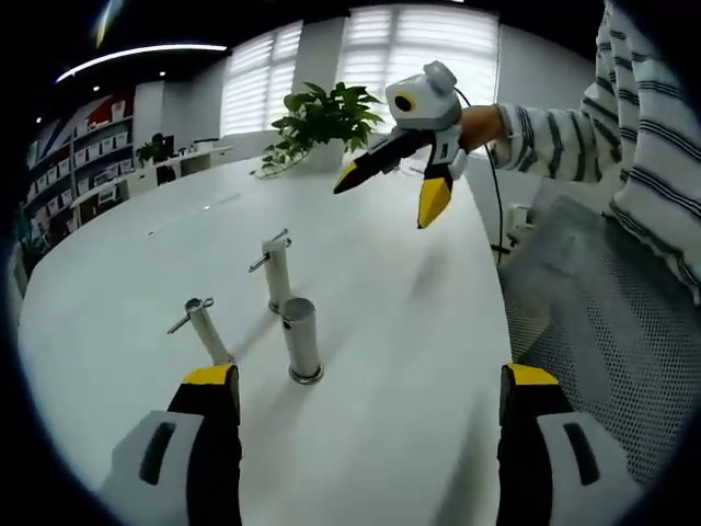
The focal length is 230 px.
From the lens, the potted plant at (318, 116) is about 66.9 centimetres away.
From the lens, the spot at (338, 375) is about 15.5 centimetres away.
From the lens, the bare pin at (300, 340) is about 12.2 centimetres away.
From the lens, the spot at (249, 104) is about 258.0 centimetres away.
